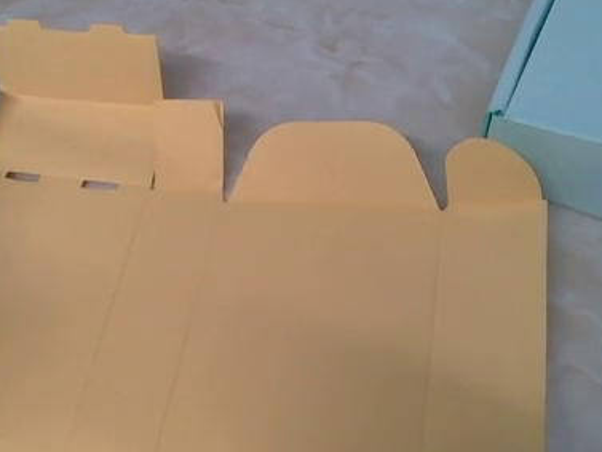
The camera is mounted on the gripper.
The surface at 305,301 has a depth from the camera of 275 mm.
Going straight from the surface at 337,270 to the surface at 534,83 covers 109 mm.
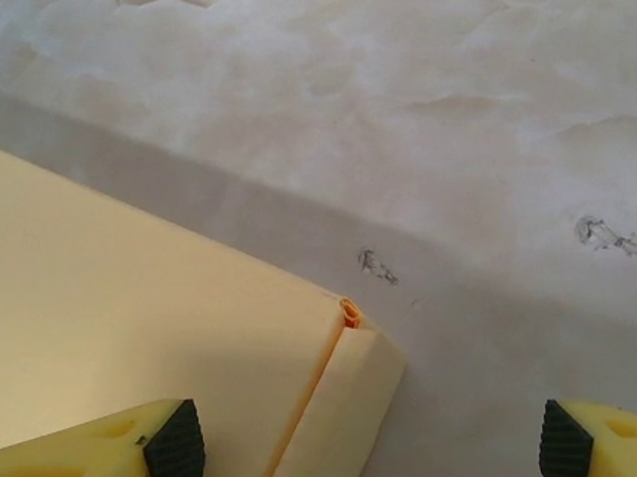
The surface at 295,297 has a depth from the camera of 103 mm.
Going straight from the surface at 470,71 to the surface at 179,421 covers 112 mm.
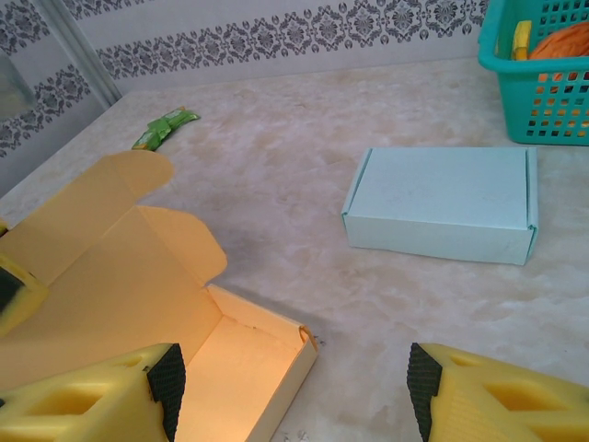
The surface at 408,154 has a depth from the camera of 359 mm.
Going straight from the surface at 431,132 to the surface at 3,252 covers 429 mm.
